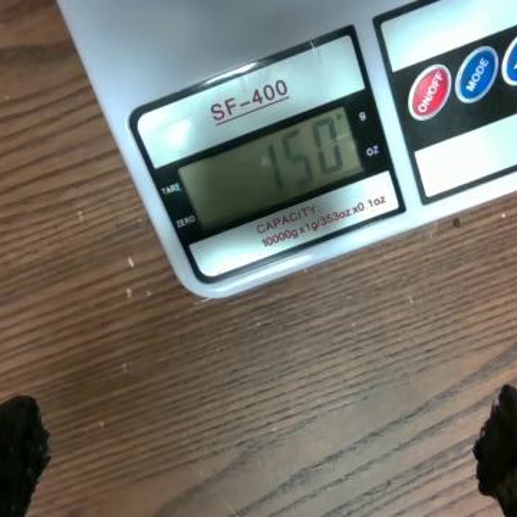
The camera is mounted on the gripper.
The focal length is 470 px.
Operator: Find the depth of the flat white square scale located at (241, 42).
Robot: It's 128 mm away.
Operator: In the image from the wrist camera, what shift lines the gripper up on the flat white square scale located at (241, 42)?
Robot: 8 mm left and 70 mm up.
